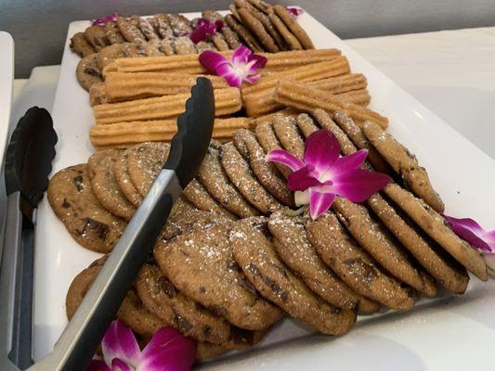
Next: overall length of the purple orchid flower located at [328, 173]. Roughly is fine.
The overall length of the purple orchid flower located at [328, 173] works out to 8 cm.
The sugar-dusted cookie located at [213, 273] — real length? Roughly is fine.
The span of the sugar-dusted cookie located at [213, 273] along its longest direction is 7 cm.
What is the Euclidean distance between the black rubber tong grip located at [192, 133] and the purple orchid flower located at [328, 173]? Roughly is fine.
The black rubber tong grip located at [192, 133] and the purple orchid flower located at [328, 173] are 9 cm apart.
